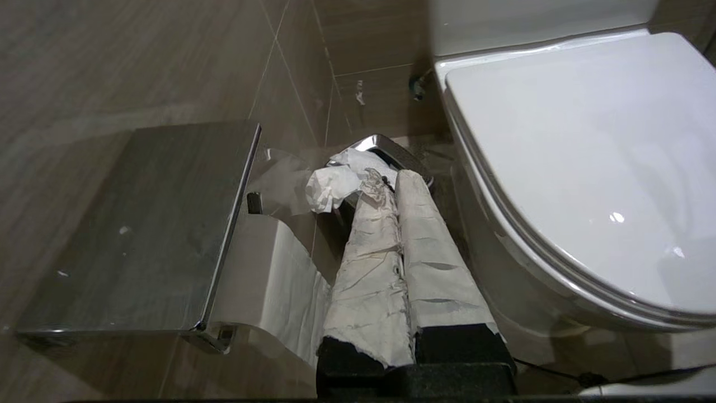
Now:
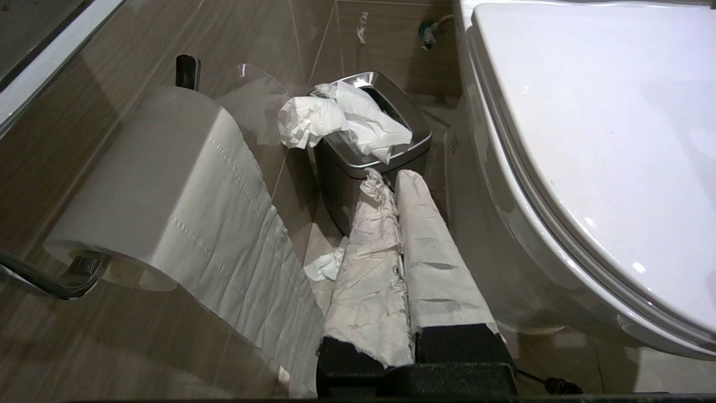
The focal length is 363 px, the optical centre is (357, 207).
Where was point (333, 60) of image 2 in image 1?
[340, 123]
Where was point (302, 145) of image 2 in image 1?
[328, 209]
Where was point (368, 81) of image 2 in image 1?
[373, 143]
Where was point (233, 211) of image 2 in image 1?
[295, 284]
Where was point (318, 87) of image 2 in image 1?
[332, 158]
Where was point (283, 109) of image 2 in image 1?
[308, 185]
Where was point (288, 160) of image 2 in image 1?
[319, 223]
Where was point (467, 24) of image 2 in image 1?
[443, 87]
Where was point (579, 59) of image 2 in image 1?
[536, 103]
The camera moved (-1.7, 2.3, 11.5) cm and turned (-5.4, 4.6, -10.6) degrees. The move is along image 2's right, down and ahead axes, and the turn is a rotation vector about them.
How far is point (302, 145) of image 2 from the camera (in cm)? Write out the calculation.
Same point in image 1: (328, 209)
Lens distortion: small
Without the rotation = (328, 209) rotated by (5.4, -4.6, 10.6) degrees = (302, 167)
Shift in y = 167 − 145 = 22 px
Pixels from centre = 167 − 207 = -40 px
Depth = (focal length × move down − pixels from centre × move ahead) ÷ shift = (363 × 2.3 − (-40) × 11.5) ÷ 22 = (834.9 − (-460)) ÷ 22 = 1294.9 ÷ 22 = 58.9 cm
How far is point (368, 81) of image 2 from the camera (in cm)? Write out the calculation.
Same point in image 1: (373, 143)
Lens distortion: small
Without the rotation = (373, 143) rotated by (5.4, -4.6, 10.6) degrees = (359, 109)
Shift in y = 109 − 81 = 28 px
Pixels from centre = 109 − 207 = -98 px
Depth = (focal length × move down − pixels from centre × move ahead) ÷ shift = (363 × 2.3 − (-98) × 11.5) ÷ 28 = (834.9 − (-1127)) ÷ 28 = 1961.9 ÷ 28 = 70.1 cm
